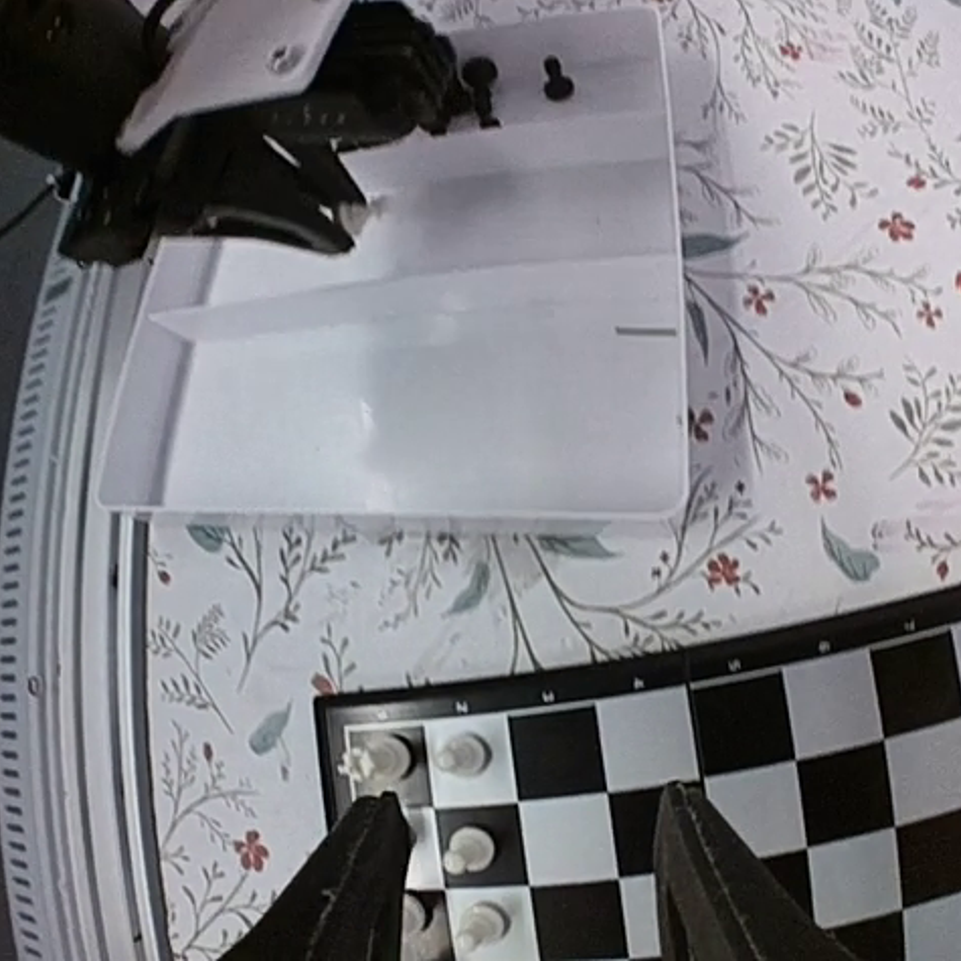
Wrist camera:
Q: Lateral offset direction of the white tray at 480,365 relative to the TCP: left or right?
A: My answer: left.
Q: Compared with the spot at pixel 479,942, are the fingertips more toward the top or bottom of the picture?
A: The fingertips are closer to the top edge than the spot at pixel 479,942.
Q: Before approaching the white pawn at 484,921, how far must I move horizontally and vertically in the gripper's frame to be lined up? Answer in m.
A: Shift 0.013 m to the left and 0.142 m down.
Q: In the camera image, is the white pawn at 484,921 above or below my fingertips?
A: In the camera image, the white pawn at 484,921 is below the fingertips.
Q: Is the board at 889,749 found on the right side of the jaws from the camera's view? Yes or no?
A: Yes.
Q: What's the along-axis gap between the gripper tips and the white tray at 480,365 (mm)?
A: Approximately 221 mm.
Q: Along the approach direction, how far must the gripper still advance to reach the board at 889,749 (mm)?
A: Looks like 75 mm.
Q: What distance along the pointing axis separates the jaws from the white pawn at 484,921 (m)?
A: 0.057 m forward.
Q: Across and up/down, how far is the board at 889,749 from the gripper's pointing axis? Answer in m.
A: To line the gripper up with the board at 889,749 in its own frame, it should move 0.124 m to the right and 0.081 m down.
